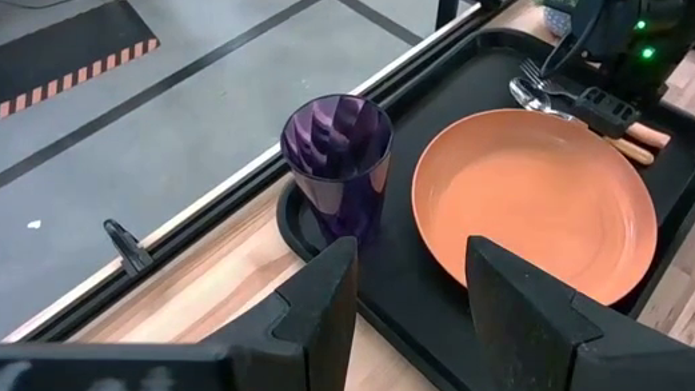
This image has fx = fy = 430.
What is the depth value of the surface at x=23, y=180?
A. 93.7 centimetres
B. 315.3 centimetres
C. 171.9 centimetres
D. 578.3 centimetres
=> C. 171.9 centimetres
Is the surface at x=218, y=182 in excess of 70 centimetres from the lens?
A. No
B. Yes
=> B. Yes
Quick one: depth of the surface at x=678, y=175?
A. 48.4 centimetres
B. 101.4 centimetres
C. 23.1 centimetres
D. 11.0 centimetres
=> A. 48.4 centimetres
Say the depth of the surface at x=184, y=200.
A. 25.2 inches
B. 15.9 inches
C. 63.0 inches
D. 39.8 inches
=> C. 63.0 inches
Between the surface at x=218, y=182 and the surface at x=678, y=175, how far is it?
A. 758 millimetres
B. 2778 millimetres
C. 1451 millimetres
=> C. 1451 millimetres
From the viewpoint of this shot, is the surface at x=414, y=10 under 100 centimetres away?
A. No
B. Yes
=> A. No
